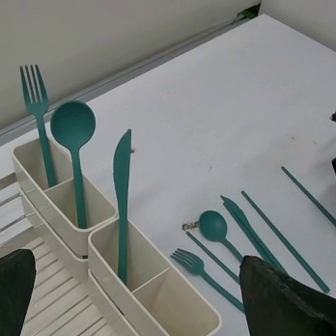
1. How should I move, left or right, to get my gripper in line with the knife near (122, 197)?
Left.
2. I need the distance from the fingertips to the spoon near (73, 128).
About 0.234 m.
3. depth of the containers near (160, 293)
About 0.337 m.
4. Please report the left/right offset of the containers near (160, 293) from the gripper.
Right: 0.013 m.
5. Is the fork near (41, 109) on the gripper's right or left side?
Left.
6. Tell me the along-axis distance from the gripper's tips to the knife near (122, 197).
About 0.139 m.
